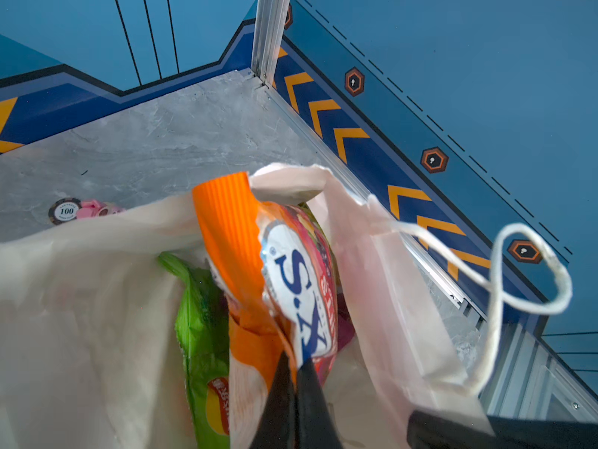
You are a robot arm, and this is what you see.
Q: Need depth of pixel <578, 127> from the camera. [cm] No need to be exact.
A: 30 cm
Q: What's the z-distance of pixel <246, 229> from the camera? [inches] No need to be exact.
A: 3 in
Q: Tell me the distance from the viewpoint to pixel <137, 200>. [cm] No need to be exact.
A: 37 cm
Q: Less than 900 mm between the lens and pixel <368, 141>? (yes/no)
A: yes
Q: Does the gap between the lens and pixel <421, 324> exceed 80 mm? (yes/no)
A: yes
